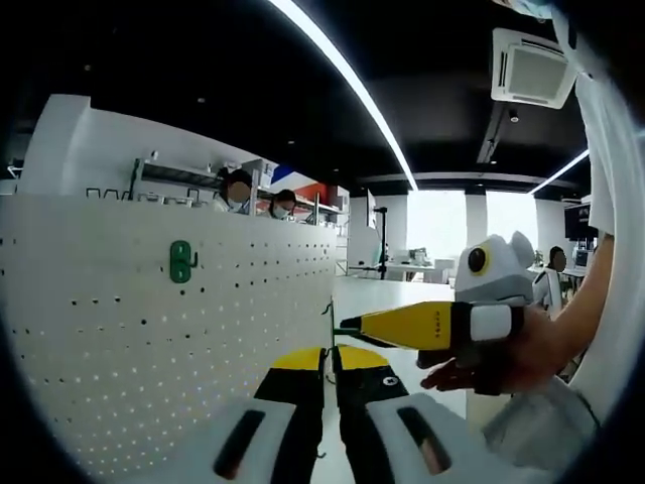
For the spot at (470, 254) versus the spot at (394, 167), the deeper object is the spot at (394, 167).
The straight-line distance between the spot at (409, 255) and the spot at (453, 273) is 6 feet.
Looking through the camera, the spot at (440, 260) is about 10 feet away.
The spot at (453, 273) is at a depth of 15 feet.
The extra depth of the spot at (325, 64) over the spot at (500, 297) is 5 feet.
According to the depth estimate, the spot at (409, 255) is 13 feet from the camera.
